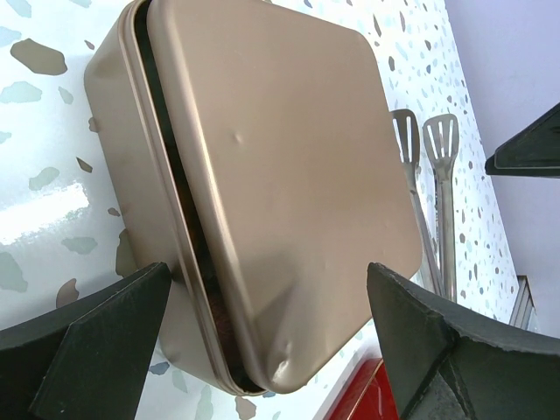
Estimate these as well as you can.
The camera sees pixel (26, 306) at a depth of 5.7 in.
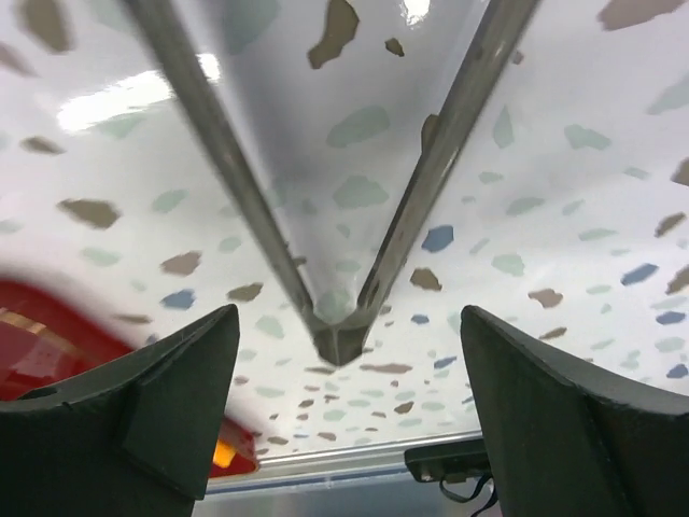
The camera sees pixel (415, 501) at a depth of 18.4 in.
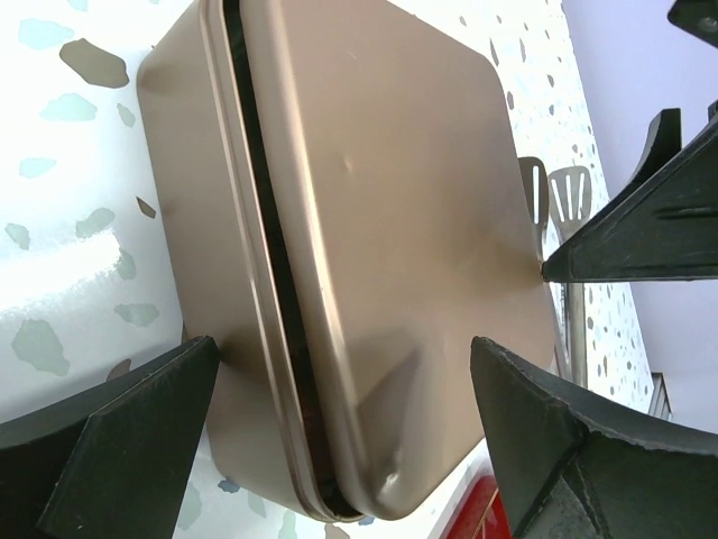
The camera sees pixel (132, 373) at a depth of 4.2 in.
